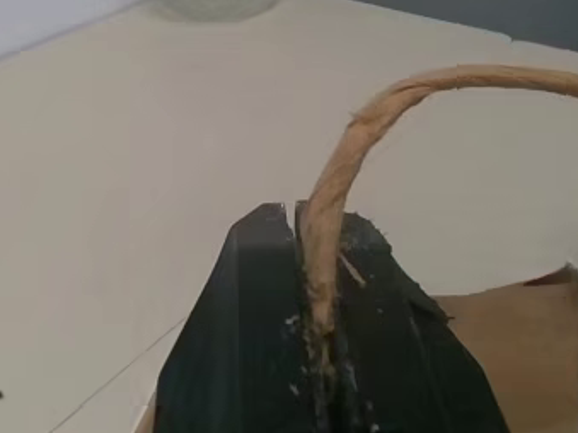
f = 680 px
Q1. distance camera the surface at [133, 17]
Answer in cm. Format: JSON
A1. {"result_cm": 74.6}

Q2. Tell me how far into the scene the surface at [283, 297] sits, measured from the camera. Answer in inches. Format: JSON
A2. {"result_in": 2.8}

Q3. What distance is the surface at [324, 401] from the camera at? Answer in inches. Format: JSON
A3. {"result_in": 2.5}

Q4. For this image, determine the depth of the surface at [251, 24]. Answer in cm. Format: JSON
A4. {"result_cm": 72.4}

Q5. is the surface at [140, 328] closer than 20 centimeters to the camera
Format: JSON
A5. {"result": false}

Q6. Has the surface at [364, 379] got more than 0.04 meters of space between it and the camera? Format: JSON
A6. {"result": true}

